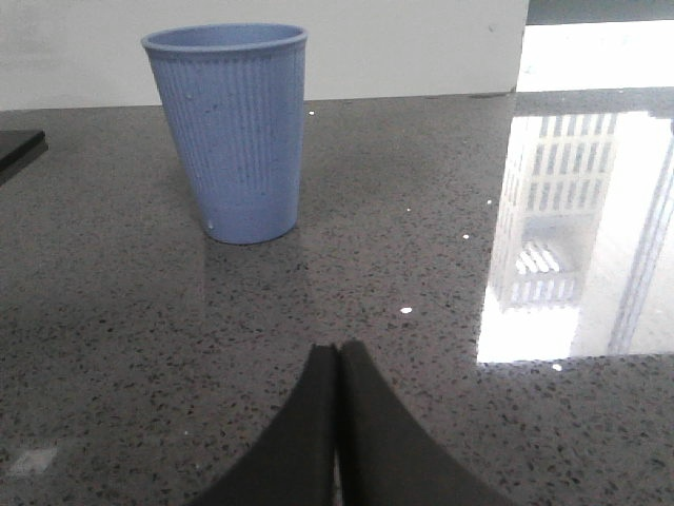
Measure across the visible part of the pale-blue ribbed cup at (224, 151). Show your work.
True size ≈ 12.3 cm
Edge pixels: (224, 24), (224, 241)
Size in pixels = 241 - 24 = 217 px
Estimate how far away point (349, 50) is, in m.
0.530
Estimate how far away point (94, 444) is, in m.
0.175
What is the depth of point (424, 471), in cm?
6.7
